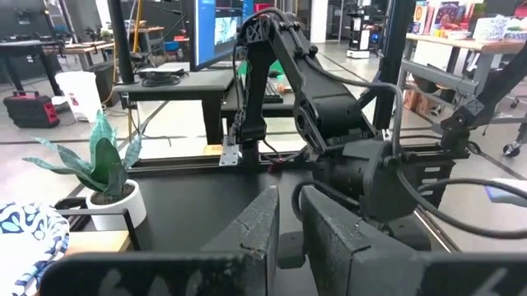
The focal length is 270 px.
from the fingertips, is the blue-patterned white bowl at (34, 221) under 80 cm away
a. Yes b. No
-> a.
